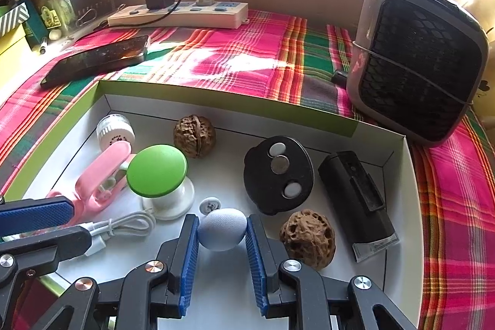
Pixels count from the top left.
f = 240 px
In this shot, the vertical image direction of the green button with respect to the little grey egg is up.
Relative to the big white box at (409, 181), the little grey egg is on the left in the image.
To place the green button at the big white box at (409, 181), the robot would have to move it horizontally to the right in the image.
